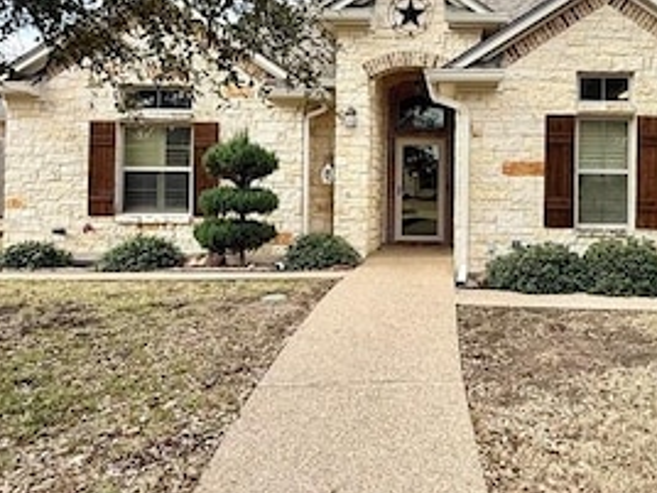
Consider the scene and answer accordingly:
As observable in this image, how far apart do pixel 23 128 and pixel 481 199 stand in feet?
27.1

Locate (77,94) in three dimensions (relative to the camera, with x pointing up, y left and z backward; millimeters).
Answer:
(2773, 4270, -13277)

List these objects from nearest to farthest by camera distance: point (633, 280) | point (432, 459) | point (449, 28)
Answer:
point (432, 459), point (633, 280), point (449, 28)

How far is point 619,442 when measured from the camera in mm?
4437

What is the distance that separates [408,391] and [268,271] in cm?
650

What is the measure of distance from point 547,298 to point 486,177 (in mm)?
2271

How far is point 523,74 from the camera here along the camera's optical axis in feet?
34.2

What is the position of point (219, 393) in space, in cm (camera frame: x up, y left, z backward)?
(-111, 77, -585)

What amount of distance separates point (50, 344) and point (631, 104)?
27.5ft

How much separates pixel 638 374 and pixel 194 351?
413 centimetres

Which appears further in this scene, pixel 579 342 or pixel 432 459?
pixel 579 342

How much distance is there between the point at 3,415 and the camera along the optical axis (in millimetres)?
5683

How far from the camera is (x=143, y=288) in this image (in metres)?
10.7

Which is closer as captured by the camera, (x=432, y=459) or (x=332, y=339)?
(x=432, y=459)

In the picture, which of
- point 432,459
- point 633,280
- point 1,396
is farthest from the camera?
point 633,280

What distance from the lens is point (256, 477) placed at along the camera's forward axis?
14.1ft

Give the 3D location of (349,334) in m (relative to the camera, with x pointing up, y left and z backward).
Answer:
(-0.87, -0.28, -7.33)

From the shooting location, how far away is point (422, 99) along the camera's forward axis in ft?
47.0

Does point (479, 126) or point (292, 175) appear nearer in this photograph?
point (479, 126)

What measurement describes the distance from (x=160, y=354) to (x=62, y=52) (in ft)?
9.53

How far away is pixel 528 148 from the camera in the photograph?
10527mm

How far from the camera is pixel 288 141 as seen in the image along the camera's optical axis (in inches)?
502

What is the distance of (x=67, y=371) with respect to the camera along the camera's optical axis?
264 inches
